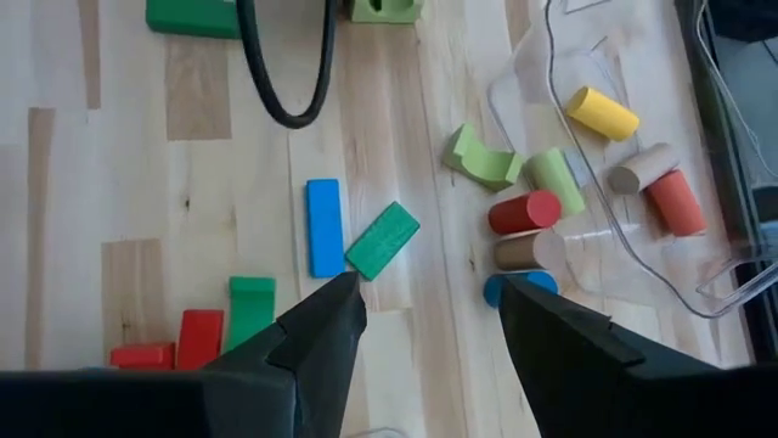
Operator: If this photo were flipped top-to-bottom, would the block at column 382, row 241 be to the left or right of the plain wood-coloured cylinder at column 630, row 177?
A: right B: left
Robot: B: left
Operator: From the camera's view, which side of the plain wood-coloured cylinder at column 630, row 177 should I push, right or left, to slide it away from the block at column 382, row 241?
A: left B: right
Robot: A: left
